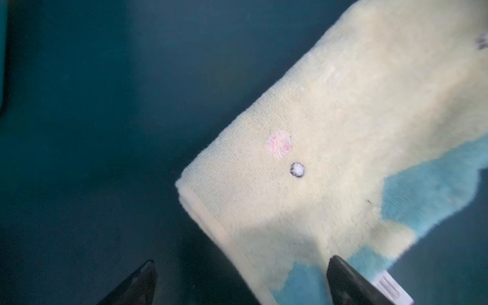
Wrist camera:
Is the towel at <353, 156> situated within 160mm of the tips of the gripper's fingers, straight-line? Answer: Yes.
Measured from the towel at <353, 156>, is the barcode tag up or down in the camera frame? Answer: Down.
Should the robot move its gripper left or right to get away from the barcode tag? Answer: Left.
